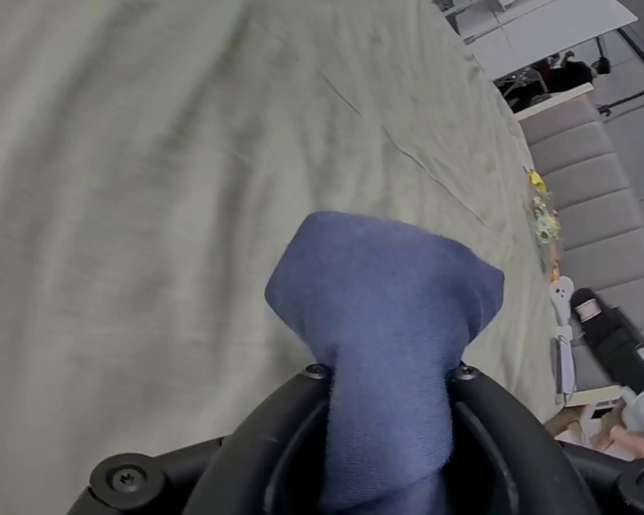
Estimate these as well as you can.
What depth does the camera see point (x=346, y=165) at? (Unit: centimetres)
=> Point (x=346, y=165) lies at roughly 26.1 cm from the camera.
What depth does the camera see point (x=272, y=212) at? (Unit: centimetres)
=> Point (x=272, y=212) lies at roughly 20.1 cm from the camera.
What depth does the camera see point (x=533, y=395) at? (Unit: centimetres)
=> Point (x=533, y=395) lies at roughly 47.6 cm from the camera.
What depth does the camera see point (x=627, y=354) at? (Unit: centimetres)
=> Point (x=627, y=354) lies at roughly 21.3 cm from the camera.
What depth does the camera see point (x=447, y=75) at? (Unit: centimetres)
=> Point (x=447, y=75) lies at roughly 56.2 cm from the camera.
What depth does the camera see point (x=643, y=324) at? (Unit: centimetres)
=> Point (x=643, y=324) lies at roughly 63.1 cm from the camera.
